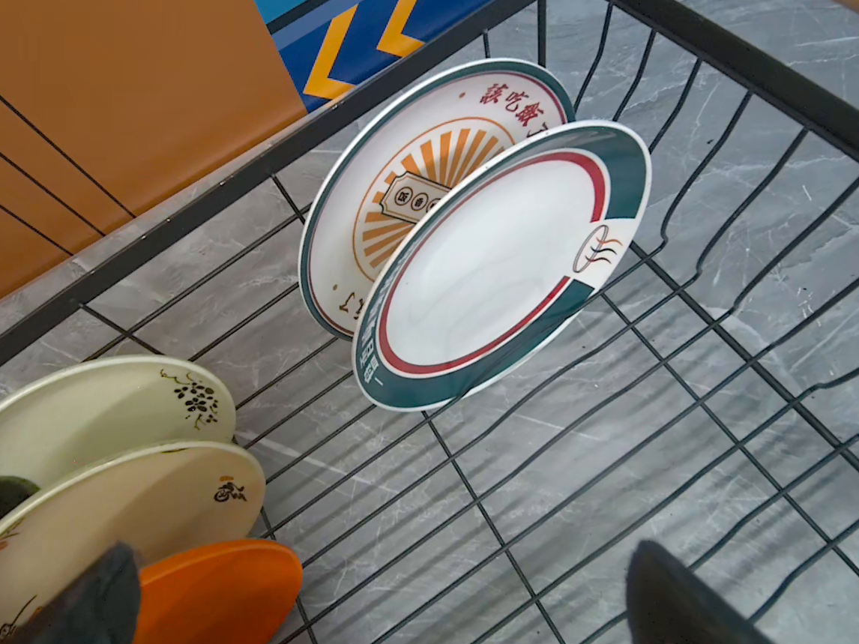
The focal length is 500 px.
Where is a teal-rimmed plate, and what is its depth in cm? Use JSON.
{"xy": [509, 254], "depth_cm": 27.0}
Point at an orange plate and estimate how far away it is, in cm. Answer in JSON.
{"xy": [219, 595], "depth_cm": 24.2}
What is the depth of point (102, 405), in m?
0.27
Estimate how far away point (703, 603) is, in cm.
7.7
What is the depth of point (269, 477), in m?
0.35
